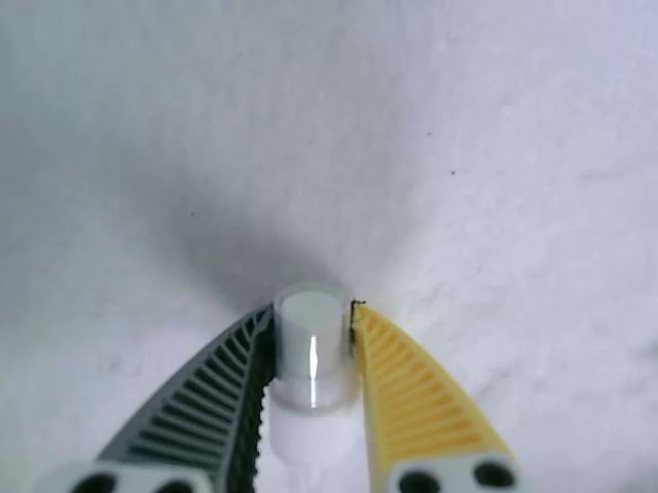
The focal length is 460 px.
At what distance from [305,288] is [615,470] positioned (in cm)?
12.4

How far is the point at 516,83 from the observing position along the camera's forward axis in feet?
0.389

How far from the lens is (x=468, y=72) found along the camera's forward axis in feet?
0.382

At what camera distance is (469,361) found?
0.137m

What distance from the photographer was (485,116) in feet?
0.393

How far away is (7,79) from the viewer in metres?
0.107

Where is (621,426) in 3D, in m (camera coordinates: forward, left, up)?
(0.150, -0.094, -0.057)

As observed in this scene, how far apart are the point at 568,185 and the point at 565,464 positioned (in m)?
0.091

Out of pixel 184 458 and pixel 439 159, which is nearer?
pixel 184 458

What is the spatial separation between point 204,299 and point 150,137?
44mm

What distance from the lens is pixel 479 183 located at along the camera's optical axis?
12.4 cm

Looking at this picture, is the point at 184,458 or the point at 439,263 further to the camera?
the point at 439,263

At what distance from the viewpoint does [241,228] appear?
0.393 feet

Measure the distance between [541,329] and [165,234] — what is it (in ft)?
0.358

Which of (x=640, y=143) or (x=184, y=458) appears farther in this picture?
(x=640, y=143)

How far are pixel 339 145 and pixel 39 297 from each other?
0.086 m

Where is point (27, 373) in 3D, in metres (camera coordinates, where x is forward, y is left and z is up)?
(0.124, 0.081, -0.033)

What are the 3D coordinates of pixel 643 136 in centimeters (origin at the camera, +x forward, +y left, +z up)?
(12.6, -8.5, 3.1)

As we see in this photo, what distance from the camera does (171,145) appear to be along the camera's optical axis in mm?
115

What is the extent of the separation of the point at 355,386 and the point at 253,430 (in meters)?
0.035

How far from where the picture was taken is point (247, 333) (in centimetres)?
11.3
